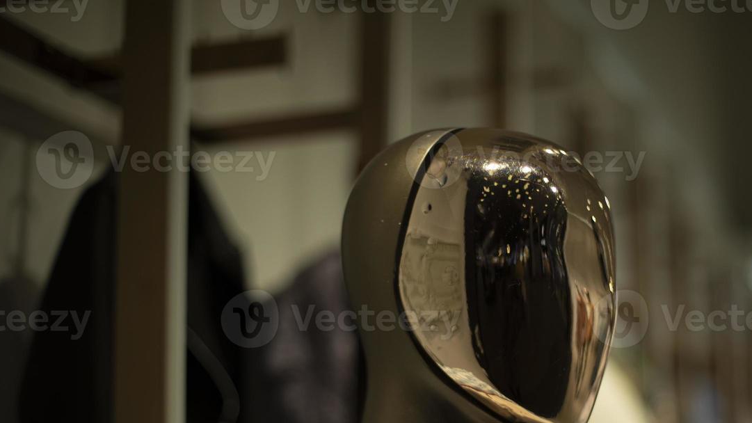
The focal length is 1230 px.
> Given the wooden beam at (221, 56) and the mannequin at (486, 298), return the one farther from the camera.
That would be the wooden beam.
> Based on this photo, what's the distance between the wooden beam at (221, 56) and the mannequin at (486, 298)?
It comes to 0.57 meters.
